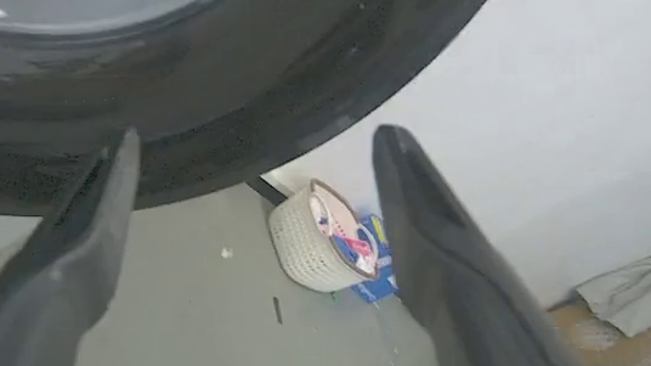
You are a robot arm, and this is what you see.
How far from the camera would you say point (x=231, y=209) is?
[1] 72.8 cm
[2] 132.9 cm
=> 2
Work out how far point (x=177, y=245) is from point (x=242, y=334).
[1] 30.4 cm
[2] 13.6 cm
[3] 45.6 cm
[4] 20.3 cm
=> 4
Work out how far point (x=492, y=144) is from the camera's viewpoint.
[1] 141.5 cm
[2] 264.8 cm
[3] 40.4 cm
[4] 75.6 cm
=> 1
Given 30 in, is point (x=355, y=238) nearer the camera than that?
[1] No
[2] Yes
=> 1
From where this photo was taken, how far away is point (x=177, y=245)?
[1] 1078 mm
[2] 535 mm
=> 1
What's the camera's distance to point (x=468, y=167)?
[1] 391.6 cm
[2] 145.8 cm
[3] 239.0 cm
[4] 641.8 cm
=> 2
